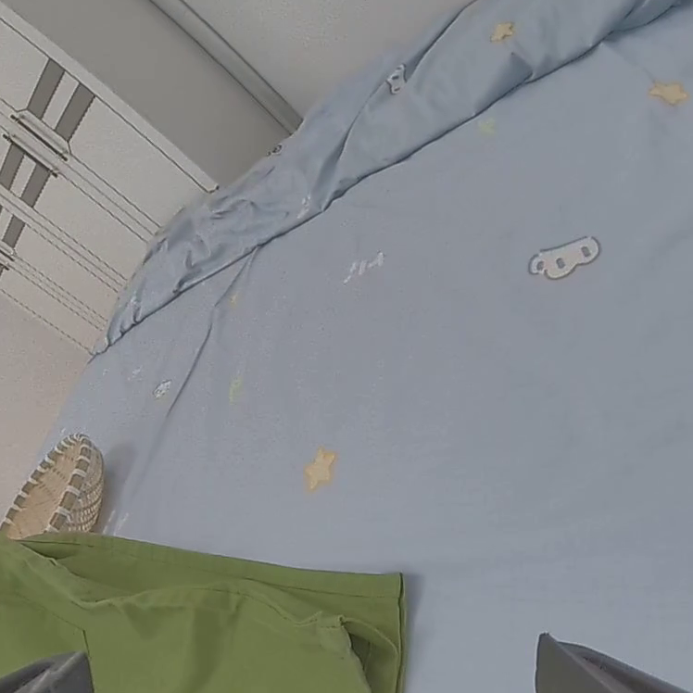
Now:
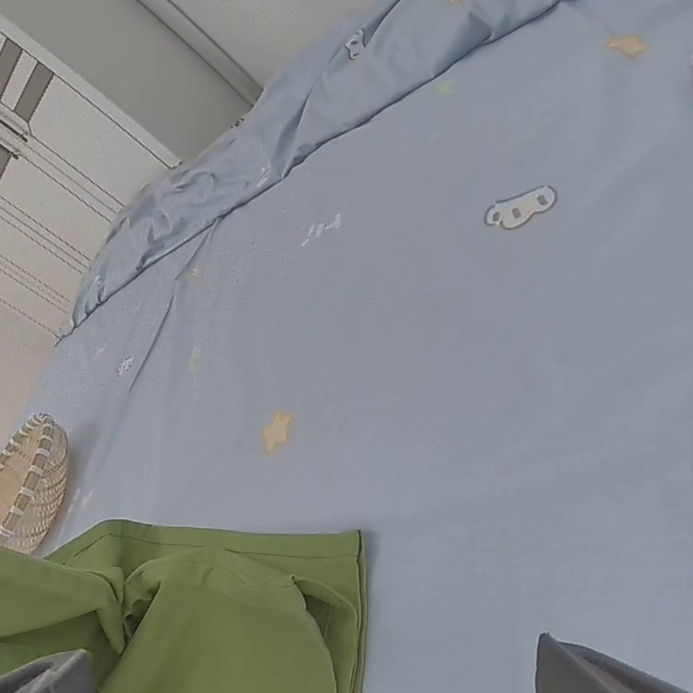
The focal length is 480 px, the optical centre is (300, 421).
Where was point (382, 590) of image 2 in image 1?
[422, 632]
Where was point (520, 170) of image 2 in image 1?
[562, 218]
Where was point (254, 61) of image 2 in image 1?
[293, 91]
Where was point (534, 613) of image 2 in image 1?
hidden
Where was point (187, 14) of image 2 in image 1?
[226, 40]
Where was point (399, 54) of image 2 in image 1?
[441, 91]
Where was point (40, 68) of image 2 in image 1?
[81, 89]
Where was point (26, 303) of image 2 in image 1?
[60, 318]
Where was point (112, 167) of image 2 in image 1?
[150, 189]
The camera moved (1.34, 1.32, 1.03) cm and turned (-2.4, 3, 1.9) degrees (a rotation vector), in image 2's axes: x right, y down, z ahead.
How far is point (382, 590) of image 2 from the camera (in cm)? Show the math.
Same point in image 1: (422, 632)
Lens distortion: too large to triangulate
Estimated depth ≈ 23.1 cm
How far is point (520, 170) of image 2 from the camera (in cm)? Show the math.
Same point in image 1: (562, 218)
Lens distortion: too large to triangulate
Estimated depth ≈ 31.1 cm
